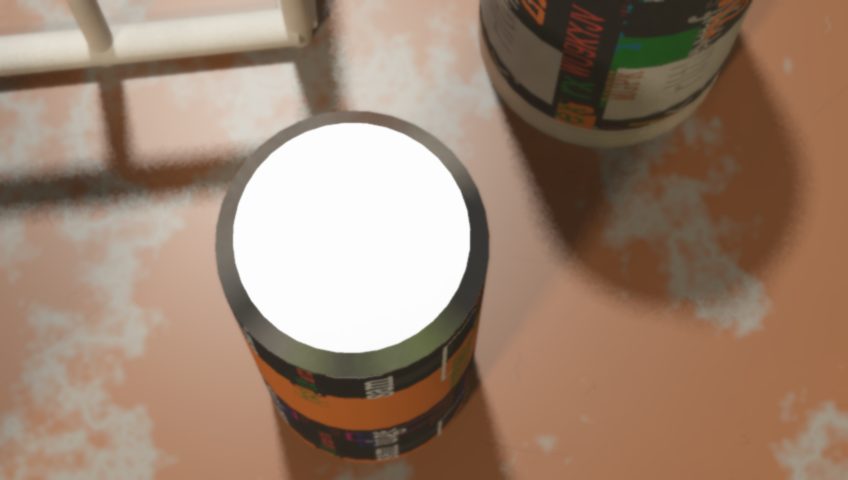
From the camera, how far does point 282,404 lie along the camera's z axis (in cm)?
44.4

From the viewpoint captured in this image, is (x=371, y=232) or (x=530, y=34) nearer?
(x=371, y=232)

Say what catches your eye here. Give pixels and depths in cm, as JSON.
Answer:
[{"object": "can", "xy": [357, 279], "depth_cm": 36.5}]

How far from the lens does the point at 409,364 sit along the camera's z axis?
1.198 feet

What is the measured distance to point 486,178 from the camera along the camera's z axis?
20.04 inches

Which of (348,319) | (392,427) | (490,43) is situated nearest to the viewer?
(348,319)

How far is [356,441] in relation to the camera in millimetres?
449

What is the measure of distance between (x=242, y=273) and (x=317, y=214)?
18 millimetres

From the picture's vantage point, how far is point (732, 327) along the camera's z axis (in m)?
0.499

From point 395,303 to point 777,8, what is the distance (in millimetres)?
201

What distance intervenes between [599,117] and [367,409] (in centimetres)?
12.0

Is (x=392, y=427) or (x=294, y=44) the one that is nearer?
(x=392, y=427)

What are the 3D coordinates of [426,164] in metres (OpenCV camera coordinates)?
(0.000, -0.015, 0.370)

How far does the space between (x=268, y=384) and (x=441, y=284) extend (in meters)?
0.084

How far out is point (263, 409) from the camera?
1.621 ft

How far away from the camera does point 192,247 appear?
0.504 m

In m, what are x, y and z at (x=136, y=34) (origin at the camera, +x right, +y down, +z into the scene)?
(-0.076, -0.054, 0.506)

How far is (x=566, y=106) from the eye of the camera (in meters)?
0.484
